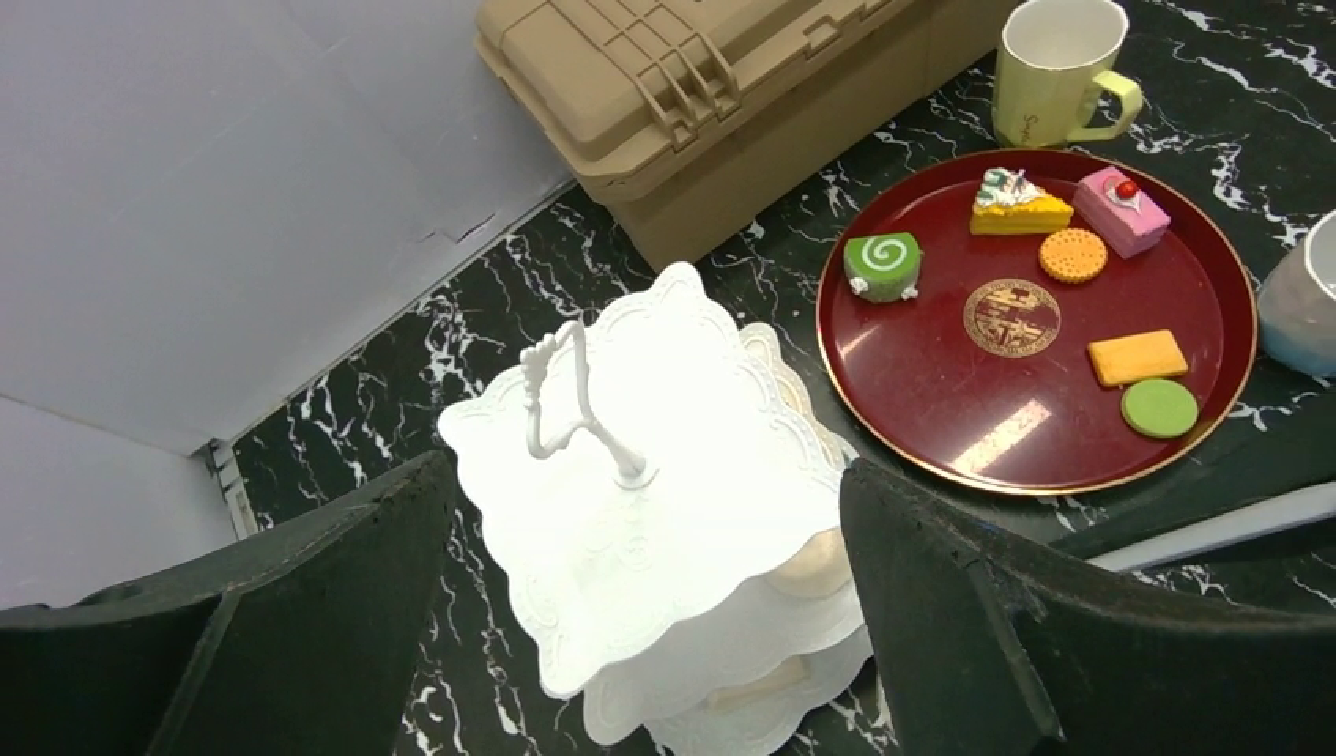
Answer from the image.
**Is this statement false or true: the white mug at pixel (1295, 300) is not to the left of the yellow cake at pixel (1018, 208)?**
True.

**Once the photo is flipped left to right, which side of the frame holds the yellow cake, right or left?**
Left.

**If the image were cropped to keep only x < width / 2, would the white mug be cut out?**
Yes.

